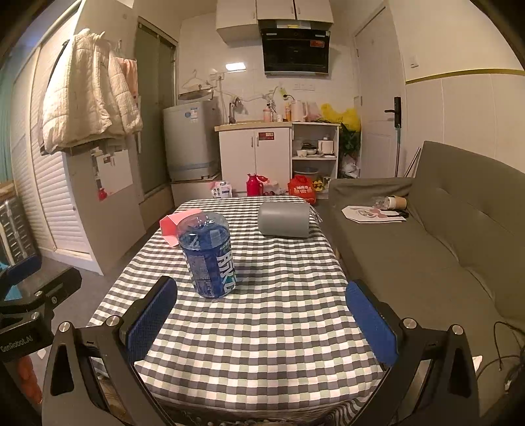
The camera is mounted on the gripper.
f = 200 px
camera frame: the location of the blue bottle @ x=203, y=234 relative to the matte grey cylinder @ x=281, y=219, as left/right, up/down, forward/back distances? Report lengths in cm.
11.0 cm to the left, 1.8 cm down, 14.8 cm back

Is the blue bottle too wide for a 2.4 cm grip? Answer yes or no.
Yes

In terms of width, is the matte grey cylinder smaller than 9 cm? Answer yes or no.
Yes

